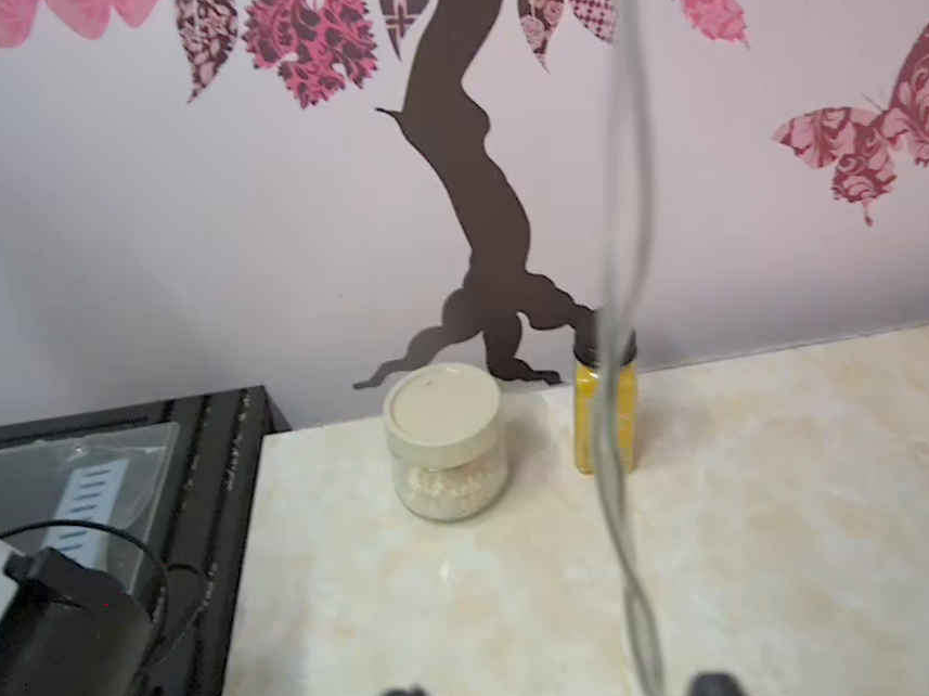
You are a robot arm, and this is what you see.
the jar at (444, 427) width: 77 mm.
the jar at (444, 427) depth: 494 mm.
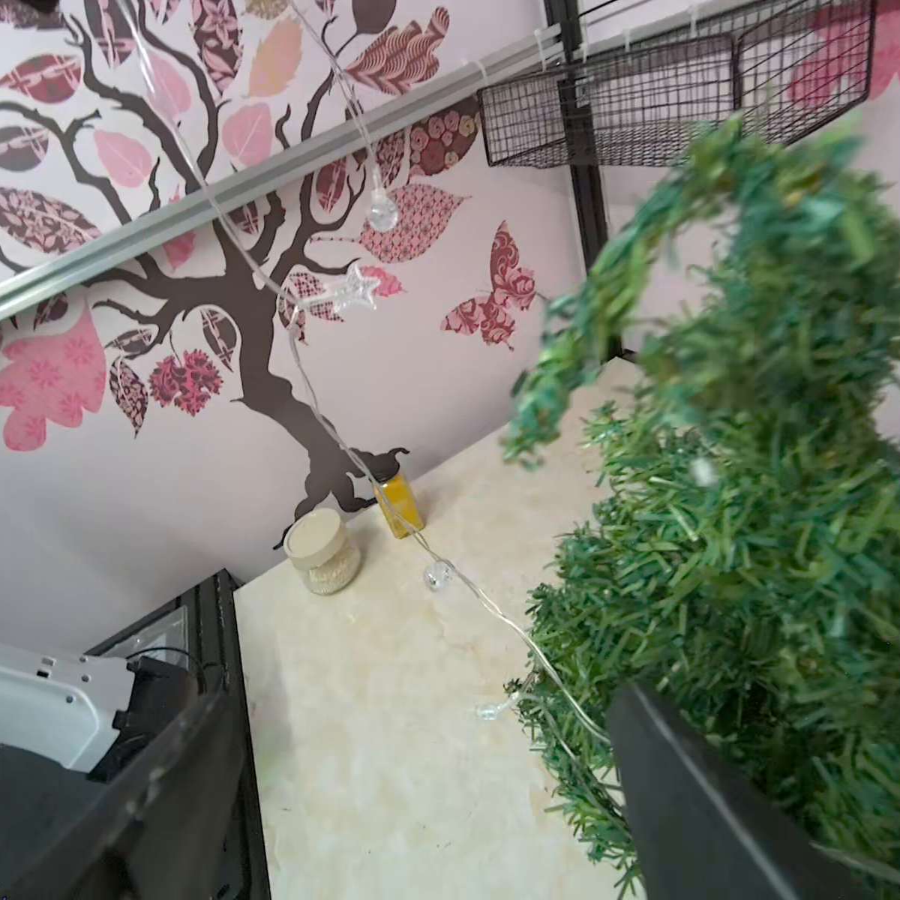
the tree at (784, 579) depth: 152 mm.
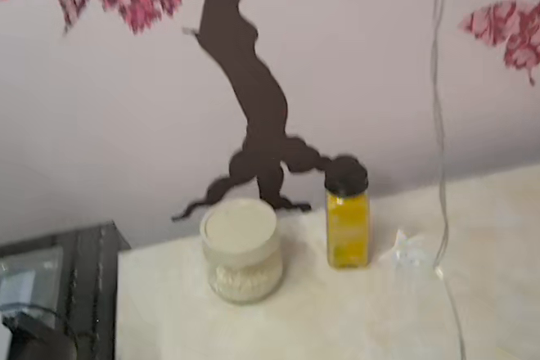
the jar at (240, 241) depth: 561 mm.
